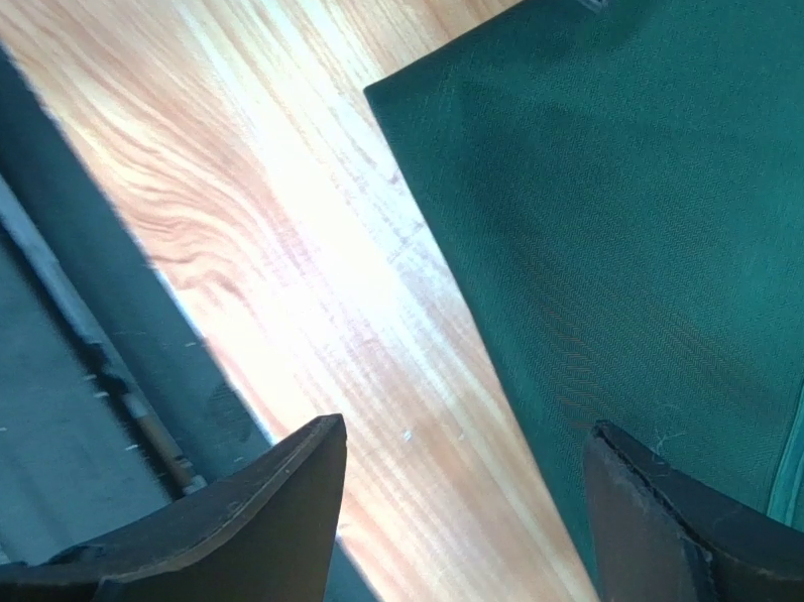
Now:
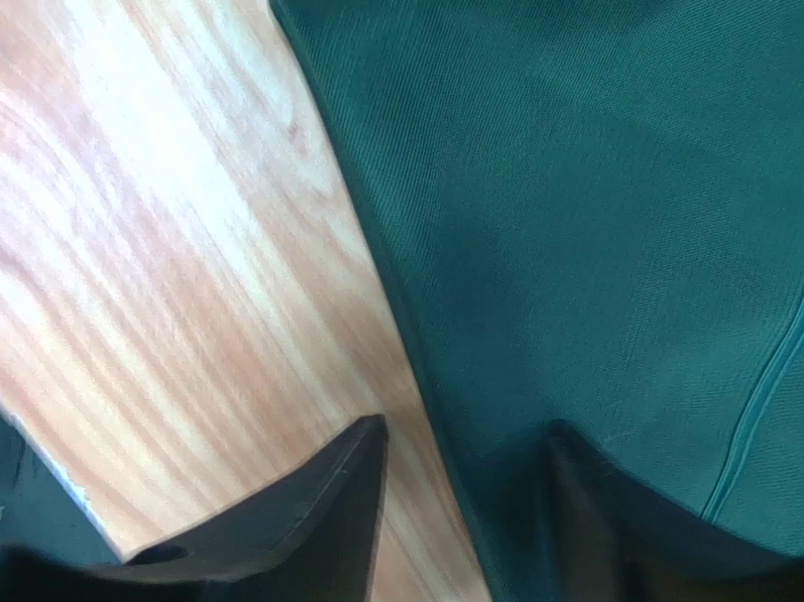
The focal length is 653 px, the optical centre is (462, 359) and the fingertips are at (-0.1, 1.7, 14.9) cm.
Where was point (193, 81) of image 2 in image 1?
[330, 159]
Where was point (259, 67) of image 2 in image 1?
[369, 142]
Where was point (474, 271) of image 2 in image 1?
[530, 265]
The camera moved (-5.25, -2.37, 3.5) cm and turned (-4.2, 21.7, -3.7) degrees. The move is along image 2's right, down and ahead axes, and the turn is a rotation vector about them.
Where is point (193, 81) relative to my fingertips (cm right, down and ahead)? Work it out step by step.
Match in image 1: (330, 159)
Lens distortion: small
Without the rotation = (330, 159) rotated by (4.2, -21.7, 3.7) degrees = (46, 47)
Disparity in x = 46 - 193 = -147 px
Pixels from centre = 46 - 462 = -416 px
Depth = (focal length * move right - pixels from centre * move ahead) / disparity = (653 * (-5.25) - (-416) * 3.5) / (-147) = (-3428.25 - (-1456)) / (-147) = -1972.25 / (-147) = 13.4 cm
Right of the camera = (x - centre x) * depth / focal length = (193 - 462) * 13.4 / 653 = -5.5 cm
Down from the camera = (y - centre y) * depth / focal length = (81 - 359) * 13.4 / 653 = -5.7 cm
Offset = (right, down, depth) - fingertips = (-5.5, -5.7, 13.4) - (-0.1, 1.7, 14.9) = (-5.4, -7.4, -1.5) cm
Between the fingers? no
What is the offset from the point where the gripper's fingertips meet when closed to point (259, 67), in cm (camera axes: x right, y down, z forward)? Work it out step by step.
Match in image 1: (369, 142)
Lens distortion: small
Without the rotation = (369, 142) rotated by (4.2, -21.7, 3.7) degrees = (100, 37)
Disparity in x = 100 - 259 = -159 px
Pixels from centre = 100 - 462 = -362 px
Depth = (focal length * move right - pixels from centre * move ahead) / disparity = (653 * (-5.25) - (-362) * 3.5) / (-159) = (-3428.25 - (-1267)) / (-159) = -2161.25 / (-159) = 13.6 cm
Right of the camera = (x - centre x) * depth / focal length = (259 - 462) * 13.6 / 653 = -4.2 cm
Down from the camera = (y - centre y) * depth / focal length = (67 - 359) * 13.6 / 653 = -6.1 cm
Offset = (right, down, depth) - fingertips = (-4.2, -6.1, 13.6) - (-0.1, 1.7, 14.9) = (-4.1, -7.8, -1.3) cm
Between the fingers? no
